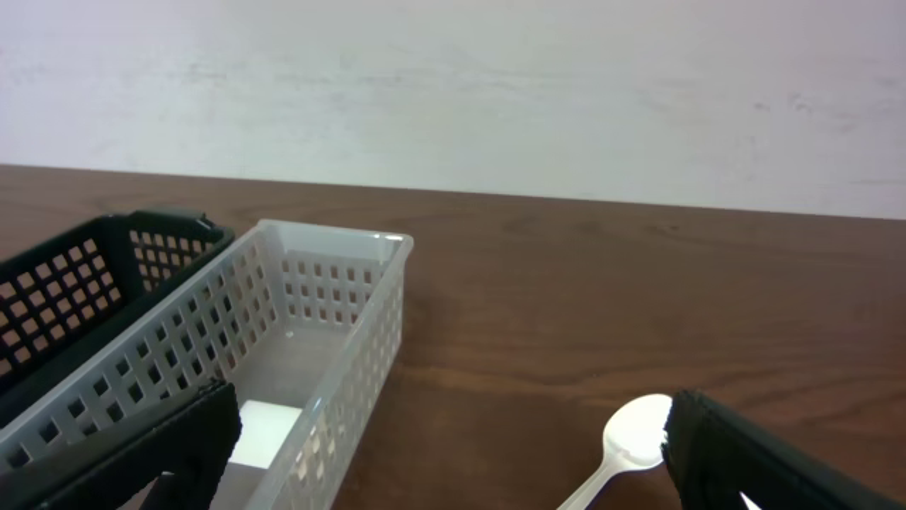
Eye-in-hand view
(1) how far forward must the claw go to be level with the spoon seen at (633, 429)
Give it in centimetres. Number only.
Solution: 14.4
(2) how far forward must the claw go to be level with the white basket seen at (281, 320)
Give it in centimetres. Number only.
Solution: 25.2
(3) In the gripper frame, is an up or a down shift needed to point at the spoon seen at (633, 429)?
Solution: down
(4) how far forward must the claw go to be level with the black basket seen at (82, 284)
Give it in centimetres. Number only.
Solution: 22.8
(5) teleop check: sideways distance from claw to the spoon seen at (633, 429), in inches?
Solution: right 4.5
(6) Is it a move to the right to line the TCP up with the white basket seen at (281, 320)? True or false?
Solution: false
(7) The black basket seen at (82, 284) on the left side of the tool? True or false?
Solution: true
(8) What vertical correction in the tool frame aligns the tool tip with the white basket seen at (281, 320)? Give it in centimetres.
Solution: down 14.0
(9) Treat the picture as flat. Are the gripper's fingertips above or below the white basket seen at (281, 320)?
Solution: below
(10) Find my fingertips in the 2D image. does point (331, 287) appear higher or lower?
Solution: higher
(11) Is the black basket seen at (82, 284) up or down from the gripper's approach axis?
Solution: down
